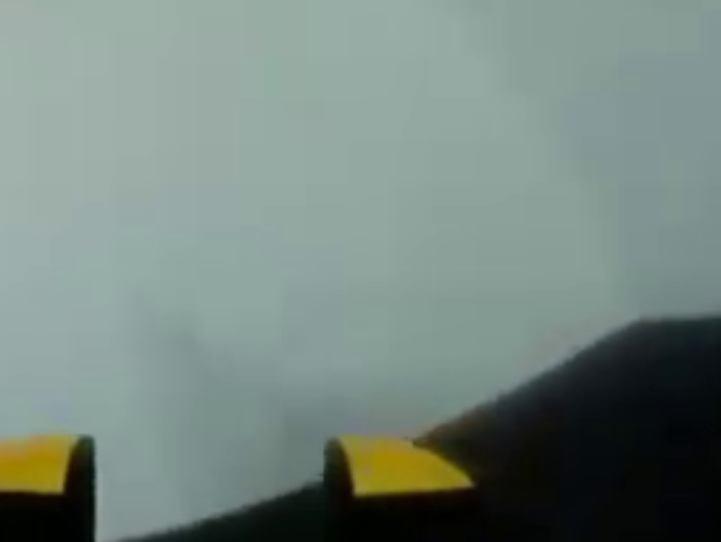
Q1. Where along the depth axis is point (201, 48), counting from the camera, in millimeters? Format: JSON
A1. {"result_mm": 691}

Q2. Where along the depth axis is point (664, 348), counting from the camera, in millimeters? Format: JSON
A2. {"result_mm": 409}

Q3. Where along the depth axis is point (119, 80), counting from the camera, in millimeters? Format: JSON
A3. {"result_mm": 702}

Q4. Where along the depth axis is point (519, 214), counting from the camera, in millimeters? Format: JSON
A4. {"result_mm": 638}

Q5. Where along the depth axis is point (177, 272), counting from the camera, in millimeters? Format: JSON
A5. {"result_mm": 676}

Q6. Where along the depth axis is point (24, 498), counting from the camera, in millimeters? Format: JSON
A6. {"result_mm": 70}

